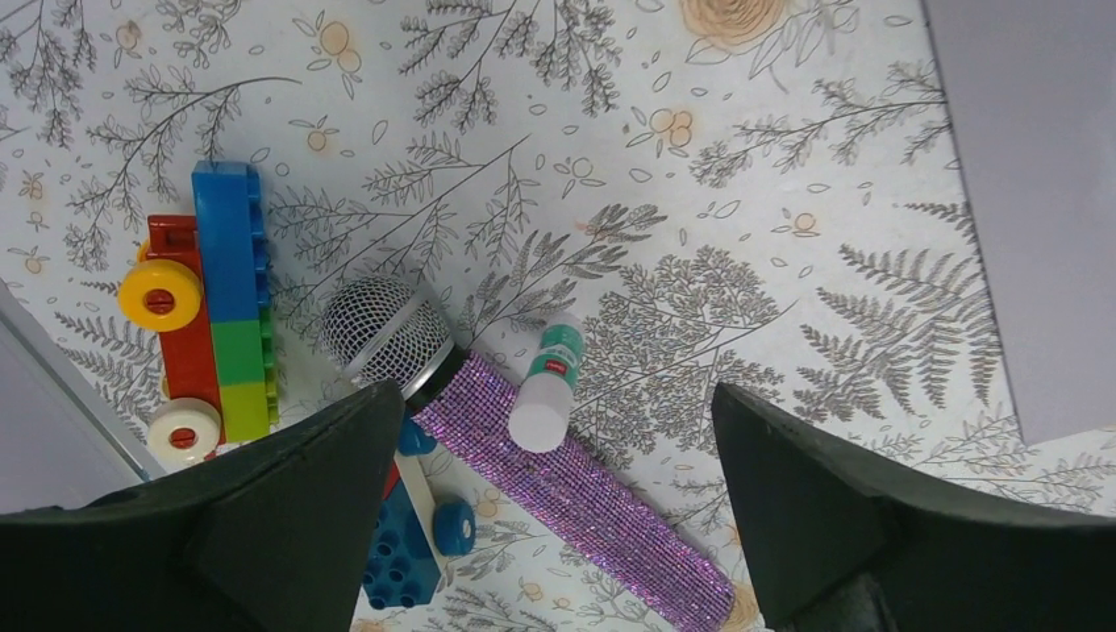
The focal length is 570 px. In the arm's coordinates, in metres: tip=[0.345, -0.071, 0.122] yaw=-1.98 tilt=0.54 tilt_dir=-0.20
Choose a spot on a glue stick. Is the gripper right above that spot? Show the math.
Glue stick: at (544, 402)
Where the gripper would land: (586, 280)
Offset right in the picture ≈ -0.008 m
Offset up in the picture ≈ -0.022 m
Picture right, in the arm's axes = (cos(yaw), sin(yaw)) = (cos(-1.98), sin(-1.98)) = (-0.398, -0.917)
Picture up, in the arm's axes = (-sin(yaw), cos(yaw)) = (0.917, -0.398)
Move = offset right · picture right + offset up · picture up = -0.008 · (-0.398, -0.917) + (-0.022) · (0.917, -0.398) = (-0.017, 0.016) m
Goal = tip + move = (0.345, -0.071) + (-0.017, 0.016) = (0.328, -0.055) m
Distance to move = √((-0.017)² + 0.016²) = 0.023 m
Lined up (within 0.02 m)? 0.023 ≥ 0.02, so no
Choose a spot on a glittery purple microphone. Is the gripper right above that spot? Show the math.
Glittery purple microphone: at (384, 332)
Where the gripper would land: (586, 280)
Offset right in the picture ≈ -0.076 m
Offset up in the picture ≈ -0.012 m
Picture right, in the arm's axes = (cos(yaw), sin(yaw)) = (cos(-1.98), sin(-1.98)) = (-0.398, -0.917)
Picture up, in the arm's axes = (-sin(yaw), cos(yaw)) = (0.917, -0.398)
Move = offset right · picture right + offset up · picture up = -0.076 · (-0.398, -0.917) + (-0.012) · (0.917, -0.398) = (0.019, 0.074) m
Goal = tip + move = (0.345, -0.071) + (0.019, 0.074) = (0.364, 0.003) m
Distance to move = √(0.019² + 0.074²) = 0.076 m
Lined up (within 0.02 m)? 0.076 ≥ 0.02, so no
